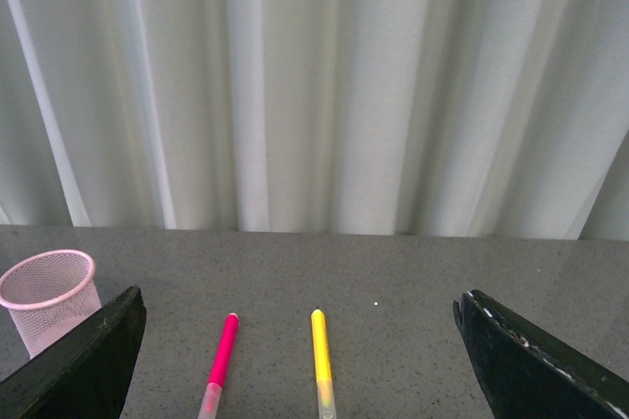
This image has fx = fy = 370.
- Tell me the end-effector-frame translation to the pink pen at pixel (213,392). (Unit: cm)
- Left by 5.9 cm, down by 26.2 cm and forward by 14.8 cm.
